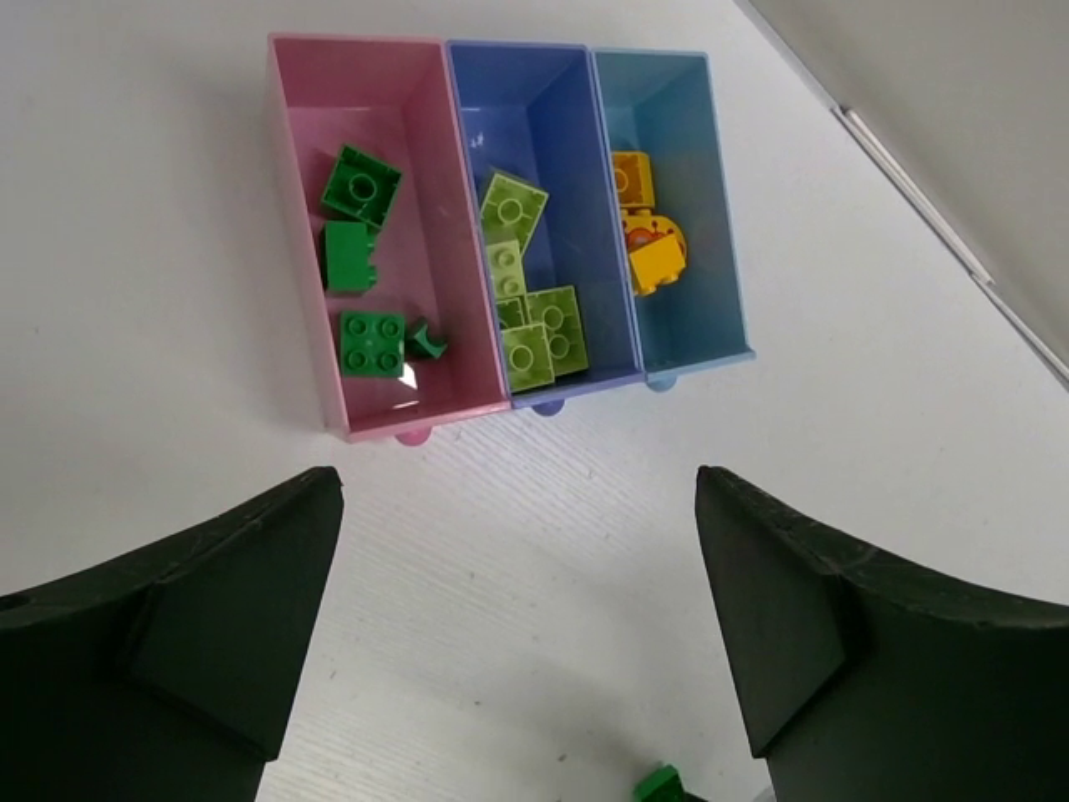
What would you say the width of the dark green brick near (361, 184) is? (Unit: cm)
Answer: Around 3 centimeters across.
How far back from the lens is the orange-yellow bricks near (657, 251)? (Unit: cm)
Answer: Around 34 centimeters.
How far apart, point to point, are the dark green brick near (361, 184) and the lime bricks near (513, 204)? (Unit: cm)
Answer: Somewhere around 8 centimeters.
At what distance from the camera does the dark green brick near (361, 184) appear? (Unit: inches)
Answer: Looks like 13 inches.
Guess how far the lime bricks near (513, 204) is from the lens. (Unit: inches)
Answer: Roughly 14 inches from the viewpoint.
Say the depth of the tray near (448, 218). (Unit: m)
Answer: Approximately 0.32 meters.
